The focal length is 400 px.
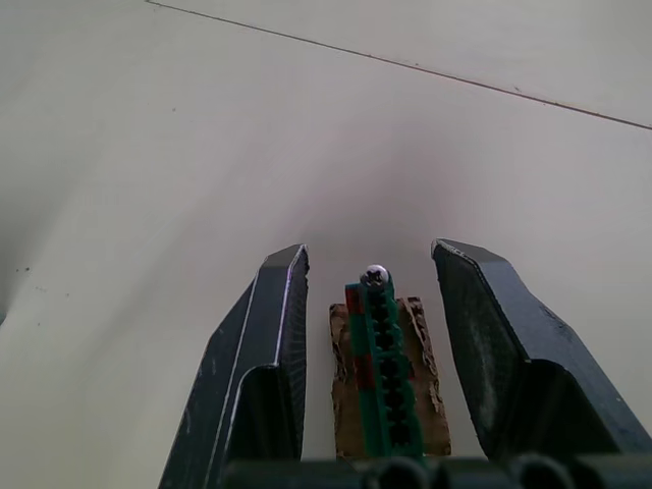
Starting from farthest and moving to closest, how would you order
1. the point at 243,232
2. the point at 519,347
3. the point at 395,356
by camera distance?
the point at 243,232
the point at 395,356
the point at 519,347

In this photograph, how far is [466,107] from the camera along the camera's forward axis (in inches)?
5.62

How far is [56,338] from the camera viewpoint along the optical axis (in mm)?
110

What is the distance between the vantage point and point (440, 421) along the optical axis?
8.4 centimetres

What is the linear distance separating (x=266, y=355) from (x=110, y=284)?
0.258 feet

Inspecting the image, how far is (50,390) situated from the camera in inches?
4.03

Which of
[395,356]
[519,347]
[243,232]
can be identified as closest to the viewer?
[519,347]

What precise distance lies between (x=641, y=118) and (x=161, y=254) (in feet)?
0.549

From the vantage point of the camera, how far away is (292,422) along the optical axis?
6.6 centimetres

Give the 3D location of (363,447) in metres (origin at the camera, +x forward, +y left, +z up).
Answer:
(0.083, -0.008, -0.043)

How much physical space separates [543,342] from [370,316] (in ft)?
0.120

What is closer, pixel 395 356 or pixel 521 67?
pixel 395 356

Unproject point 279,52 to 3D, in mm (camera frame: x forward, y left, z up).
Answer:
(169, 20, 81)

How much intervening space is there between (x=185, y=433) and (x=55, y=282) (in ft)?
0.301

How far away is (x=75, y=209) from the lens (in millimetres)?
134

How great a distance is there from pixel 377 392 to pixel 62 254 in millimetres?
107

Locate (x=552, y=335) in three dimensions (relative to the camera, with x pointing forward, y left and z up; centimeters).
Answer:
(6.1, -3.5, -1.5)

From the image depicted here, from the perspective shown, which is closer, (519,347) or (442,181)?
(519,347)

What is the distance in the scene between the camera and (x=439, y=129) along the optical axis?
0.138m

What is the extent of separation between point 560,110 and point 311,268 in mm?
105

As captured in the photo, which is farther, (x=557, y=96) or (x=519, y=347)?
(x=557, y=96)

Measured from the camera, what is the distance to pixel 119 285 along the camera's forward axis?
0.117m

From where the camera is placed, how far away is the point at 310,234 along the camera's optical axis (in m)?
0.119
